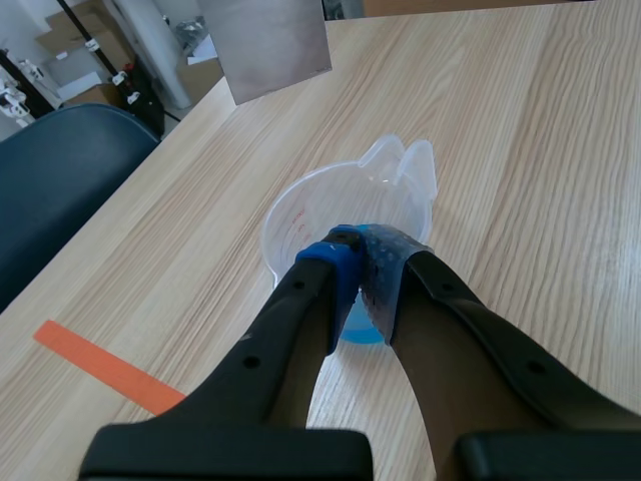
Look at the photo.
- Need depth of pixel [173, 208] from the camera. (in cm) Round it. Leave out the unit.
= 40
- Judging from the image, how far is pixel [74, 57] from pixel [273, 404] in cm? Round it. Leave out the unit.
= 234
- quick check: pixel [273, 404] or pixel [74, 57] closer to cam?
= pixel [273, 404]
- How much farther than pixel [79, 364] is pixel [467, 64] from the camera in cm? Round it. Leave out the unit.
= 11
